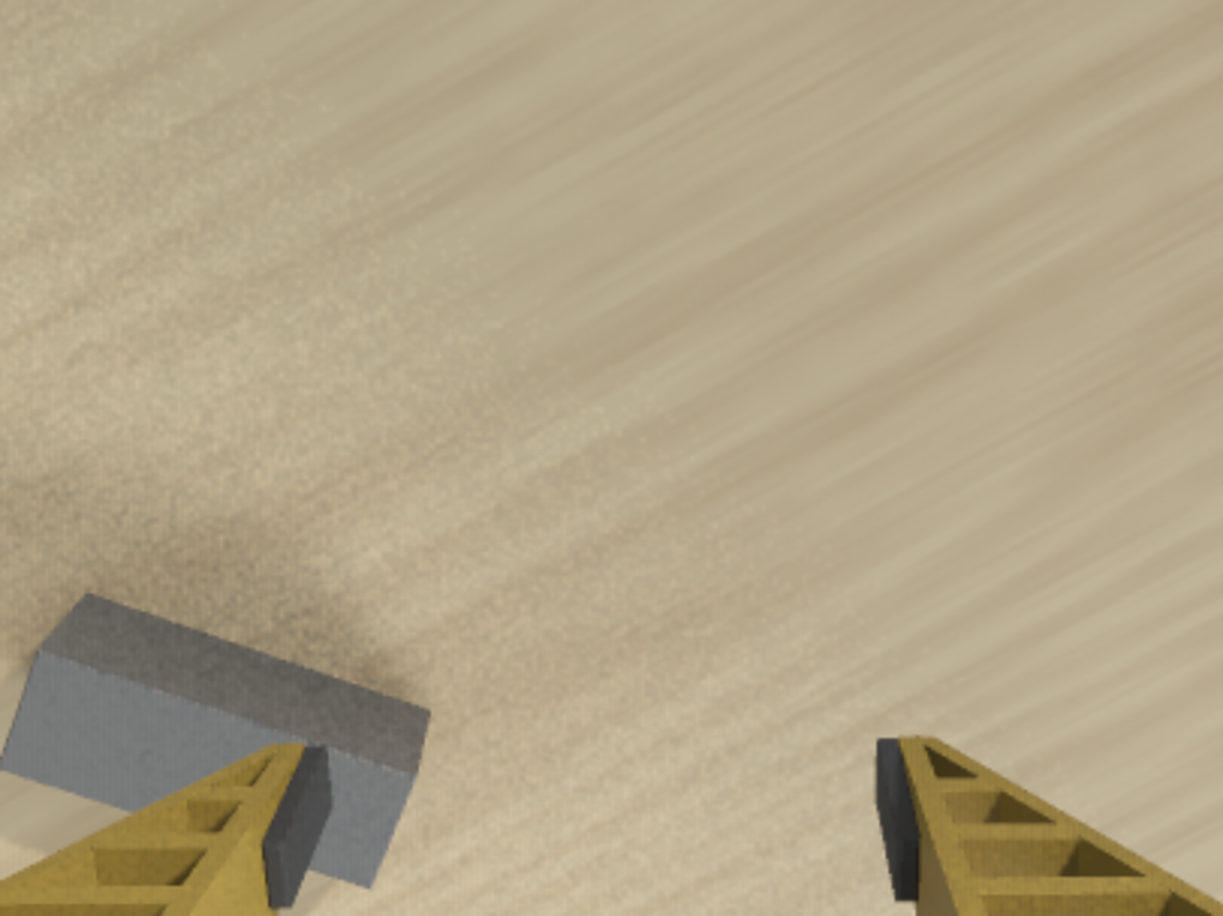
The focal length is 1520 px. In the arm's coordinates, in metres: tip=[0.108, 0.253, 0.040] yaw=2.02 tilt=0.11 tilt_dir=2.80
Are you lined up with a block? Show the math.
Block: pixel (200, 712)
Where the gripper would land: (593, 475)
Error right in the picture ≈ -0.068 m
Error up in the picture ≈ -0.032 m
Picture right, in the arm's axes = (cos(yaw), sin(yaw)) = (cos(2.02), sin(2.02)) = (-0.434, 0.901)
Picture up, in the arm's axes = (-sin(yaw), cos(yaw)) = (-0.901, -0.434)
Move = error right · picture right + error up · picture up = -0.068 · (-0.434, 0.901) + (-0.032) · (-0.901, -0.434) = (0.058, -0.047) m
Target = tip + move = (0.108, 0.253) + (0.058, -0.047) = (0.166, 0.206) m
Distance to move = √(0.058² + (-0.047)²) = 0.075 m
Lined up (within 0.02 m)? 0.075 ≥ 0.02, so no
